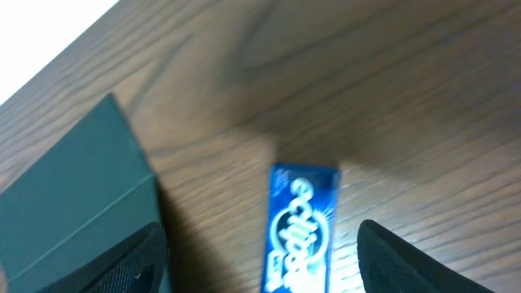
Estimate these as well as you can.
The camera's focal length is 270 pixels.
**Question:** Which way should the end effector shift to line up with the lid at (73, 203), left or right?
Options: right | left
**Answer:** left

**Question:** so is the small blue packet at (300, 228) left of the tool tip or what
Options: Yes | No
**Answer:** No

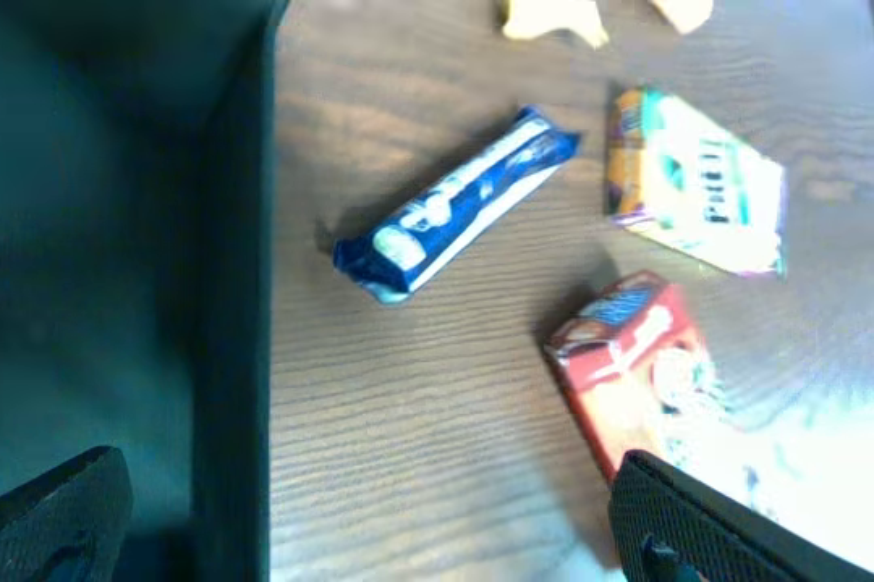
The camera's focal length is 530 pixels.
**Question:** Which way should the end effector shift to line up with the blue bar at (460, 204), left or right?
Options: left | right
**Answer:** right

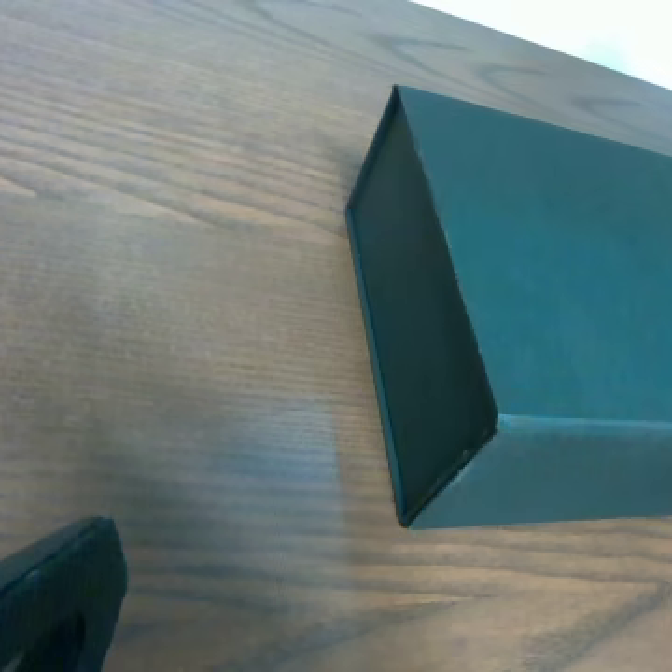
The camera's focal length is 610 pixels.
**Question:** Which way should the end effector shift to line up with the container at (615, 336), left or right?
Options: right | left
**Answer:** right

